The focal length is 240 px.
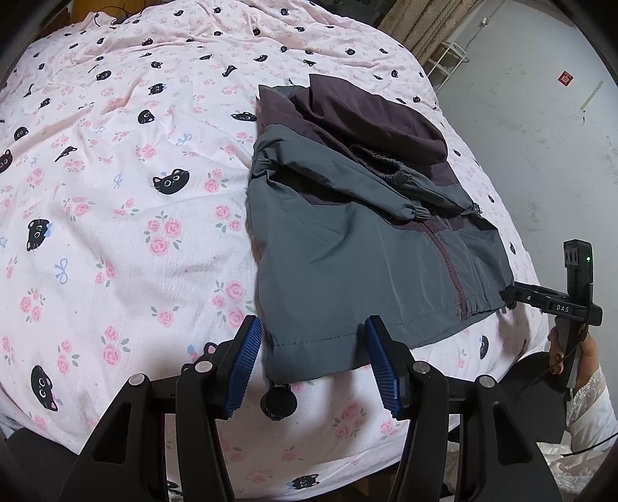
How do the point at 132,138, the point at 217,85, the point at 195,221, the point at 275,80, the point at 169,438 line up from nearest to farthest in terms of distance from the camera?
the point at 169,438 < the point at 195,221 < the point at 132,138 < the point at 217,85 < the point at 275,80

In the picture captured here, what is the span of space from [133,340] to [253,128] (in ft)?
0.79

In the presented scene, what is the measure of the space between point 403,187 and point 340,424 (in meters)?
0.23

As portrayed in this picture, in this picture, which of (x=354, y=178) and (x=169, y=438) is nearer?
(x=169, y=438)

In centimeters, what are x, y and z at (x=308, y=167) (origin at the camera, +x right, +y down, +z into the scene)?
(-0.1, -7.2, 17.2)

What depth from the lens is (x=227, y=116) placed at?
233 millimetres

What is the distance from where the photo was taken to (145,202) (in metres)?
0.14

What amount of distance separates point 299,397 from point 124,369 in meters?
0.10

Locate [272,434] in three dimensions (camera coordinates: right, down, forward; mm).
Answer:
(-20, 97, 105)

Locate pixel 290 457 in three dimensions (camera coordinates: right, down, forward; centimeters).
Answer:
(-1.2, 11.8, 10.5)

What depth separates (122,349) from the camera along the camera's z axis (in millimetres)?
93

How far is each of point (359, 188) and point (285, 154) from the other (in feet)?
0.23

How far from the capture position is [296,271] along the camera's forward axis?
0.14 meters

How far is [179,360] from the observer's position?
10.6cm

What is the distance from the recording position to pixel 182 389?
0.06 m

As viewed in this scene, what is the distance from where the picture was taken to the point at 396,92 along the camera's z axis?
1.815 ft

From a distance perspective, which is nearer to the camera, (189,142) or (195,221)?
(195,221)

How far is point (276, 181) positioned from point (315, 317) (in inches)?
4.27

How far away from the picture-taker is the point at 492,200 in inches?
17.96

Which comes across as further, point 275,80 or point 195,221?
point 275,80

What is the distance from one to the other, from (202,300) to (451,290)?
0.20 meters

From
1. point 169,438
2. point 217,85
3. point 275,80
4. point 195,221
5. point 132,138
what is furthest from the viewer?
point 275,80

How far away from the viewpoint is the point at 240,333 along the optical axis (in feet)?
0.32
